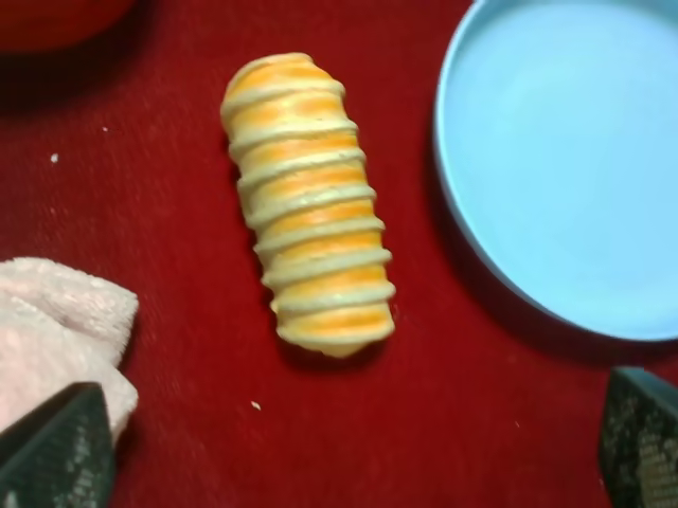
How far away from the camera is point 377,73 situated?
1.143ft

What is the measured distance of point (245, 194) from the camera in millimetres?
303

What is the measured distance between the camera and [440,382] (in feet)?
1.089

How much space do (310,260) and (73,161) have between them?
127mm

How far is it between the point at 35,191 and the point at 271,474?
0.175 metres

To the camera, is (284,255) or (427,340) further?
(427,340)

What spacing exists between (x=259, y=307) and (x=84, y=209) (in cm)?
9.5

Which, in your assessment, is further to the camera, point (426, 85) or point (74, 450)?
point (426, 85)

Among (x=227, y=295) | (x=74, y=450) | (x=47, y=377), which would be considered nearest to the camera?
(x=74, y=450)

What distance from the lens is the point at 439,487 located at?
32.5cm

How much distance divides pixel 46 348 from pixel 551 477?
0.825 ft

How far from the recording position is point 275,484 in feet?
1.017

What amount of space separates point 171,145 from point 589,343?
0.798ft

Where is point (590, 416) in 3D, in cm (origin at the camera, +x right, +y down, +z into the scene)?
(13.2, 8.6, 34.6)

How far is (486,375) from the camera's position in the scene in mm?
337

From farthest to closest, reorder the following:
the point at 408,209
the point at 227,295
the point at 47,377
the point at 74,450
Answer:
1. the point at 408,209
2. the point at 227,295
3. the point at 47,377
4. the point at 74,450

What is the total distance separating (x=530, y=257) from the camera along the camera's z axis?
0.345 m

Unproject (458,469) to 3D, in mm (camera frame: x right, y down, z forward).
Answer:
(59, 108, 328)

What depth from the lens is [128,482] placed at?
29.8 centimetres

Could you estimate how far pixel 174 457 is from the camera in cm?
30.3

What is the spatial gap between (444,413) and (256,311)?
109 millimetres

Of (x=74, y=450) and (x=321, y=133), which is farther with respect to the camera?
(x=321, y=133)

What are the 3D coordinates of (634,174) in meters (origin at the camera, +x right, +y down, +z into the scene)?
(0.165, -0.046, 0.366)
